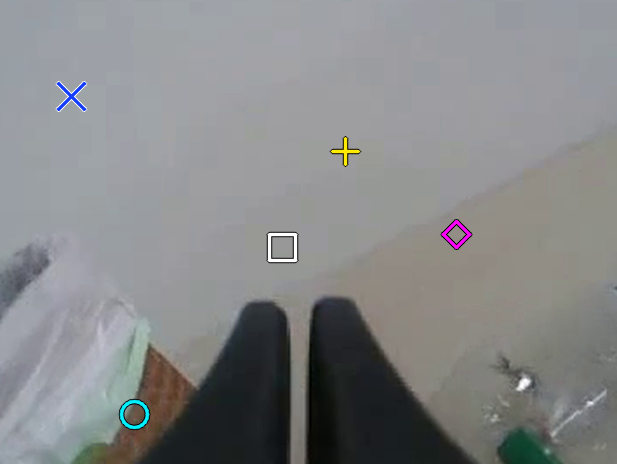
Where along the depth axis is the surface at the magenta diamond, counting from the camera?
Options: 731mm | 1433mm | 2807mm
731mm

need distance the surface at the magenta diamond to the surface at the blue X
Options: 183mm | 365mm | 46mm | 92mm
365mm

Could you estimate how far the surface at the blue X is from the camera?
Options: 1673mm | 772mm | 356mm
772mm

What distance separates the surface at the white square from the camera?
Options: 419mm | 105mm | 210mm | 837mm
837mm

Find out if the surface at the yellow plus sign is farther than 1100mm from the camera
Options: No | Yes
No

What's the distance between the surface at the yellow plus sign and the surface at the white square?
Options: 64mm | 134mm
134mm

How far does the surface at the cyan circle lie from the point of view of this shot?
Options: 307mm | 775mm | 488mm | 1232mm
488mm

